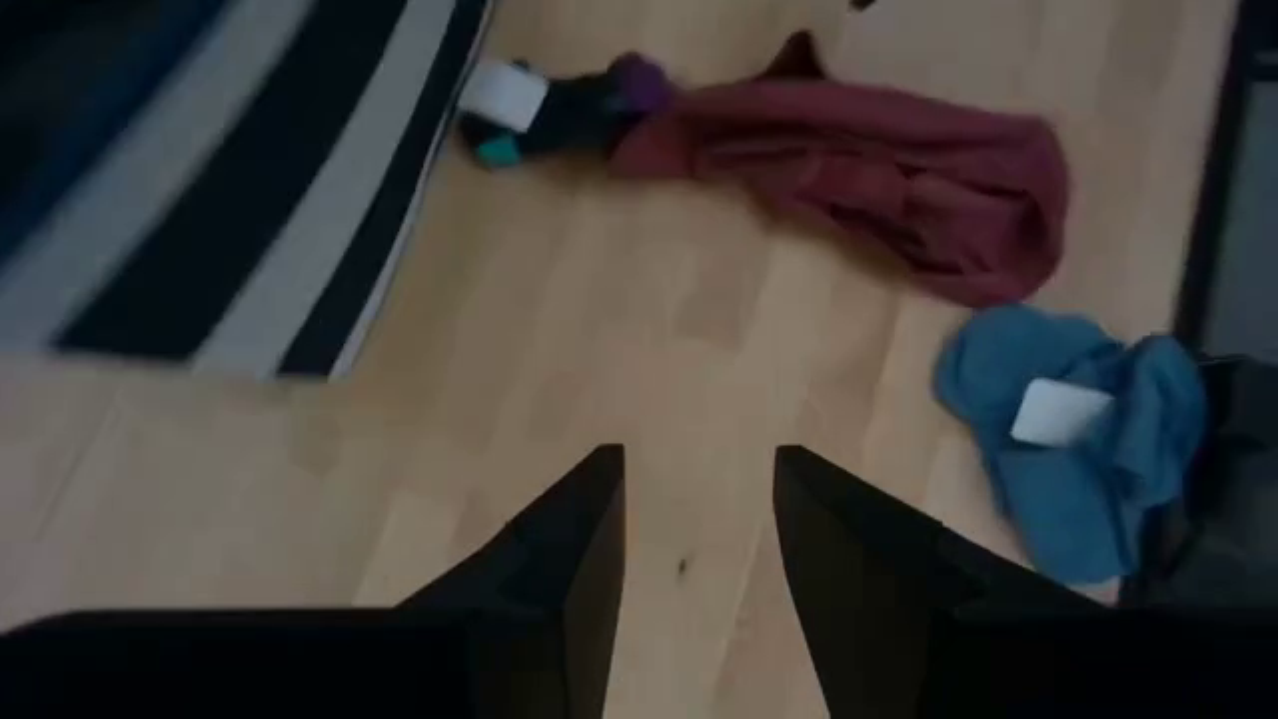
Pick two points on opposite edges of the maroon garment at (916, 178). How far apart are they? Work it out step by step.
Real size ≈ 23.1 cm
Edge pixels: (688, 92), (1061, 234)
Size in the image = sqrt((1061 - 688)^2 + (234 - 92)^2) = 399 px
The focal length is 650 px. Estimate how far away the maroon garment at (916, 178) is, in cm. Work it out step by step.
Distance from the camera = focal length * real size / size in the image = 650 * 23.1 / 399 = 37.6 cm
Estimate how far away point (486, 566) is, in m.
0.066
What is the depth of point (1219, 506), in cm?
34.9
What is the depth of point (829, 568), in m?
0.082
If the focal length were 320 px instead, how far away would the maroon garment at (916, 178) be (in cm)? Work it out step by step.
Distance from the camera = focal length * real size / size in the image = 320 * 23.1 / 399 = 18.5 cm
